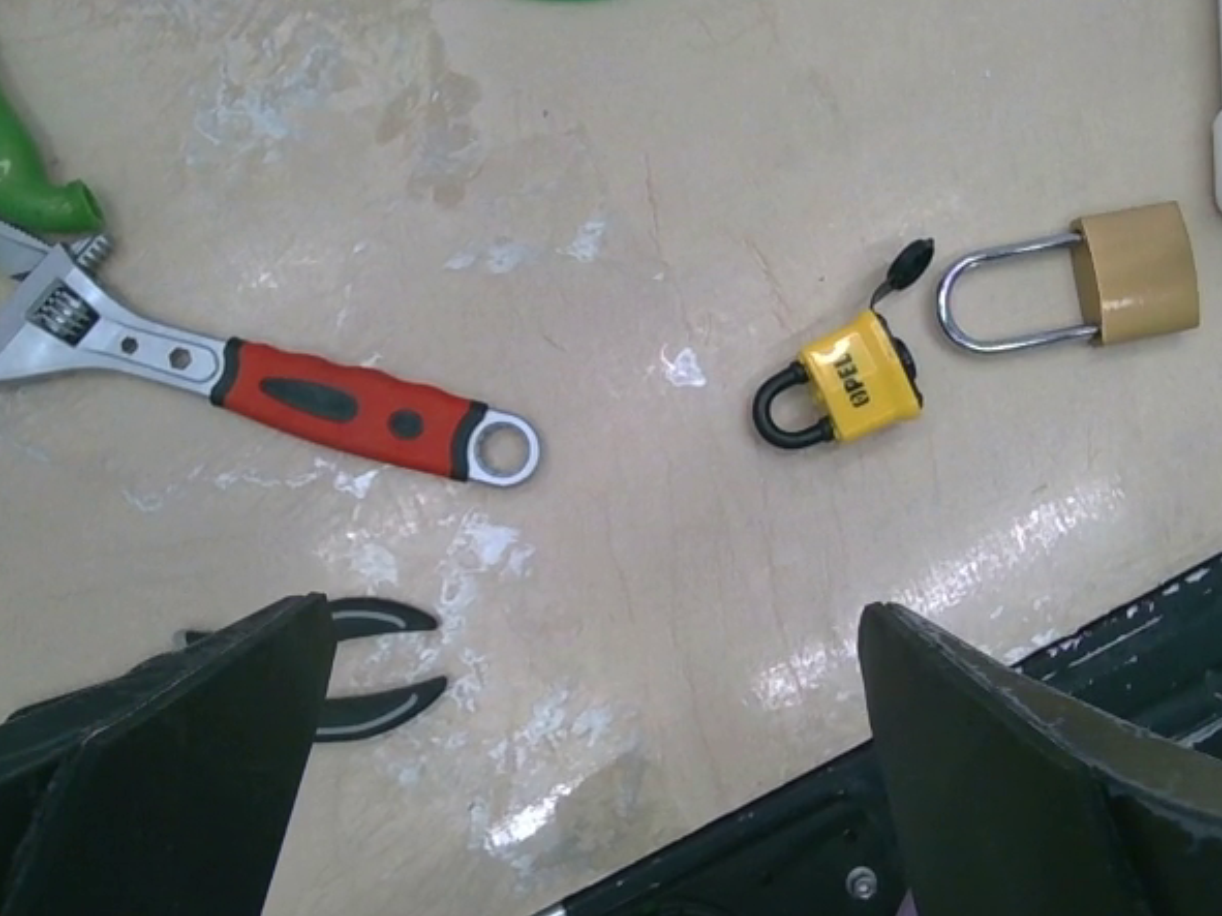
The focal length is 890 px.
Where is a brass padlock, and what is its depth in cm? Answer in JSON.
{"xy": [1127, 247], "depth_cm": 37.9}
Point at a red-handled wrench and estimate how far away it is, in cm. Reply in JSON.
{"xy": [63, 329], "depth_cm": 35.6}
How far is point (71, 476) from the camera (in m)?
0.366
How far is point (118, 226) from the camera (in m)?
0.369
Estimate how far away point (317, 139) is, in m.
0.374
